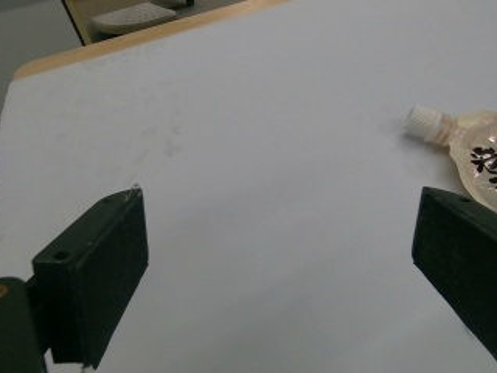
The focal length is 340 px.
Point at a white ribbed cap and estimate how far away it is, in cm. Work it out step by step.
Position in the image: (423, 120)
Endpoints: (419, 137), (428, 107)
Apparent size = sqrt((428 - 419)^2 + (137 - 107)^2) = 31 px
Real size ≈ 1.9 cm
Depth = focal length * real size / apparent size = 340 * 1.9 / 31 = 20.8 cm
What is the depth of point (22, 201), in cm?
21.8
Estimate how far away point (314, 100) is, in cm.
26.0
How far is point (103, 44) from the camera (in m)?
0.408
